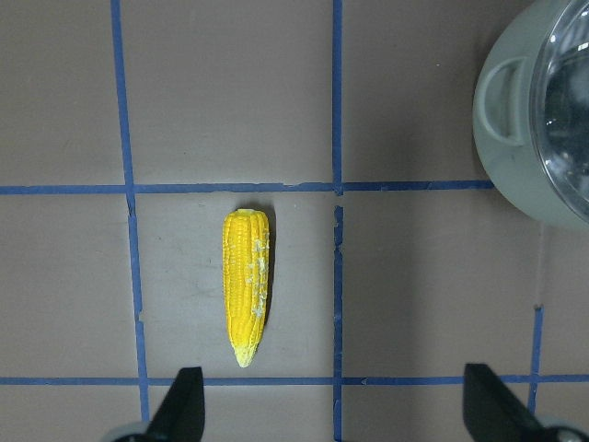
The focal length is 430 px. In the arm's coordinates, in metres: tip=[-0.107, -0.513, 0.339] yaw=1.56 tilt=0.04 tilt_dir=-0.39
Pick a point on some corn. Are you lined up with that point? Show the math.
Corn: at (246, 286)
Spot straight below the gripper: (312, 229)
Gap right in the picture ≈ -0.072 m
Gap up in the picture ≈ -0.055 m
Picture right, in the arm's axes = (cos(yaw), sin(yaw)) = (cos(1.56), sin(1.56)) = (0.011, 1.000)
Picture up, in the arm's axes = (-sin(yaw), cos(yaw)) = (-1.000, 0.011)
Move = gap right × picture right + gap up × picture up = -0.072 × (0.011, 1.000) + (-0.055) × (-1.000, 0.011) = (0.054, -0.073) m
Target = tip + move = (-0.107, -0.513) + (0.054, -0.073) = (-0.053, -0.586) m
Distance to move = √(0.054² + (-0.073)²) = 0.091 m
Lined up (within 0.02 m)? 0.091 ≥ 0.02, so no
